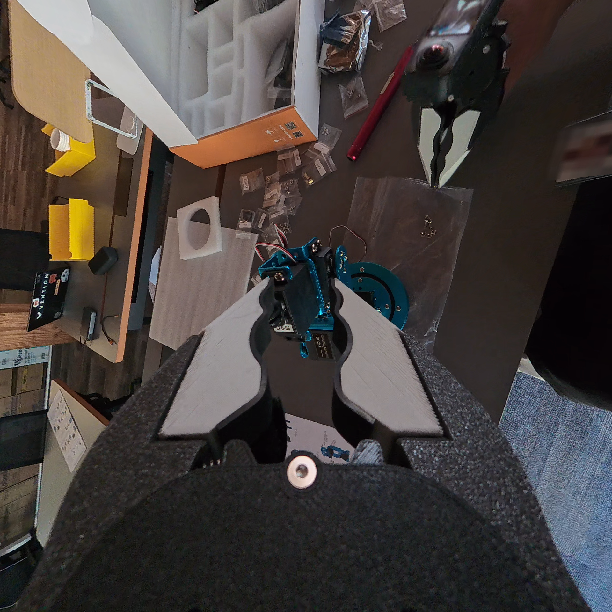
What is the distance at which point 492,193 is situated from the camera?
345 millimetres

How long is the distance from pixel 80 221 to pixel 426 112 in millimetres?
1537

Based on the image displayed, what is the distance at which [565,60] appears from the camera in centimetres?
31.2

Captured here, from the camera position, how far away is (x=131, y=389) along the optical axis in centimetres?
247.7

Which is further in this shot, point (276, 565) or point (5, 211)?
point (5, 211)

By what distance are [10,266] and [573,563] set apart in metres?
3.796

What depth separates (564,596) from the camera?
1.59 inches

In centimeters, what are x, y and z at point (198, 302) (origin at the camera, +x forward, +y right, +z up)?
(59.1, -24.8, 0.9)

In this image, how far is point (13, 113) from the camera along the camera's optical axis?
373.4cm

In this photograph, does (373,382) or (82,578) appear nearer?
(82,578)

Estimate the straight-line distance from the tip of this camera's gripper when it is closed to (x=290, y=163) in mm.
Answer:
412

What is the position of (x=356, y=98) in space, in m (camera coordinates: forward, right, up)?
(0.424, 0.083, 0.343)

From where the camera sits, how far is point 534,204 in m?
0.327

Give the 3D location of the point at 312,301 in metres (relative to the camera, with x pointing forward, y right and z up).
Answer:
(0.184, 0.004, 0.004)

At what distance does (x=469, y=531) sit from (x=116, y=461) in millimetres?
71

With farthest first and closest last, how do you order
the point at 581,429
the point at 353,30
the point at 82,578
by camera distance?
the point at 581,429 > the point at 353,30 > the point at 82,578

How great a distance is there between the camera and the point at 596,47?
0.300 meters

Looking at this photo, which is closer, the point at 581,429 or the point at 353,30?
the point at 353,30

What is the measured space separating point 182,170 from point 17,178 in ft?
17.057

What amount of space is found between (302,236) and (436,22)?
0.305m

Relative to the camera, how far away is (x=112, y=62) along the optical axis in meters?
0.309

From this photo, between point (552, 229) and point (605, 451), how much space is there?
138.8 cm

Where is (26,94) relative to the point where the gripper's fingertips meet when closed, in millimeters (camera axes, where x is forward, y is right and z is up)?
(645, -867, 644)

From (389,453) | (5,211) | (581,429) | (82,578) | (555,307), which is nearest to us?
(82,578)

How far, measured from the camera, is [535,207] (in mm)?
326

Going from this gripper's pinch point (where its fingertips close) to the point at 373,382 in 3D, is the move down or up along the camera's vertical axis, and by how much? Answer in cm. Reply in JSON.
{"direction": "down", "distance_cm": 3.7}

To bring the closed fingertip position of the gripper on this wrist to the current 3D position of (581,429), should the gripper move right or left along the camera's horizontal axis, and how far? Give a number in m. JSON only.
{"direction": "right", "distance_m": 1.178}
